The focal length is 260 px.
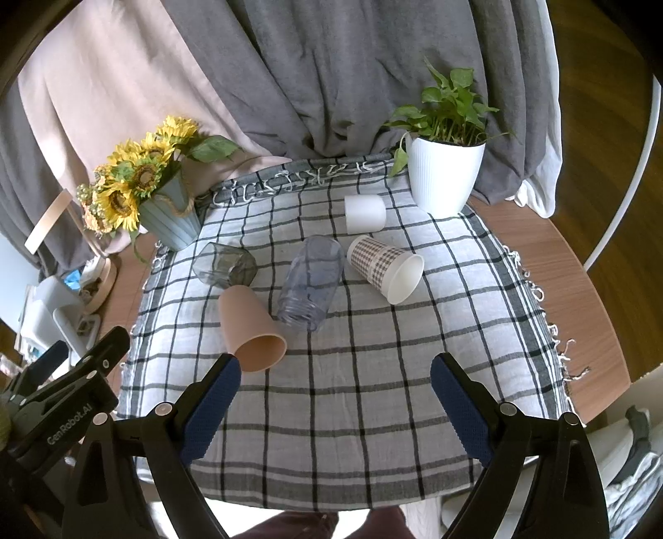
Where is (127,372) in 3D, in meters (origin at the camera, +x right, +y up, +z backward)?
(-0.385, -0.163, -0.336)

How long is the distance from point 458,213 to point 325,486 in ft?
1.616

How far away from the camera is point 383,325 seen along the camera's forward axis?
334 millimetres

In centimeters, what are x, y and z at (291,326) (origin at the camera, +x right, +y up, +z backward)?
(-6.0, -5.8, -35.2)

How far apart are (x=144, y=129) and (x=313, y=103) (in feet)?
1.266

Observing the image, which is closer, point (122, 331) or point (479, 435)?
point (479, 435)

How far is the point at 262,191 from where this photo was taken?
1.826ft

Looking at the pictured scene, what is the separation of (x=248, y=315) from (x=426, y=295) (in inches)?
9.57

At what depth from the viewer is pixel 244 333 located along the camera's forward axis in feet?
0.904

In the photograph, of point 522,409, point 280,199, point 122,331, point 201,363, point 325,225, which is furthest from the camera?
point 280,199

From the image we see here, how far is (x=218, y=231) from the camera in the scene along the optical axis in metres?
0.508

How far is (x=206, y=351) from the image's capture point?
0.346m

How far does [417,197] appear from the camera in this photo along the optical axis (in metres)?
0.445

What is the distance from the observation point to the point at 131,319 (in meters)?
0.413

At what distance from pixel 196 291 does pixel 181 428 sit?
41.1 centimetres

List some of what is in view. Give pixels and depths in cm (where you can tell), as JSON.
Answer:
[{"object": "white cup", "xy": [365, 213], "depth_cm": 39.4}, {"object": "patterned paper cup", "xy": [385, 268], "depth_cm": 31.3}, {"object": "dark glass tumbler", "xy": [226, 265]}, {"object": "pink cup", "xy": [249, 326], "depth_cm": 28.4}, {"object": "clear plastic cup", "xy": [311, 282]}, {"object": "green plant", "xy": [446, 166], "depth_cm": 34.2}]

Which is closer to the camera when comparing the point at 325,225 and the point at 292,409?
the point at 292,409

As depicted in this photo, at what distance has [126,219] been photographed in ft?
1.072
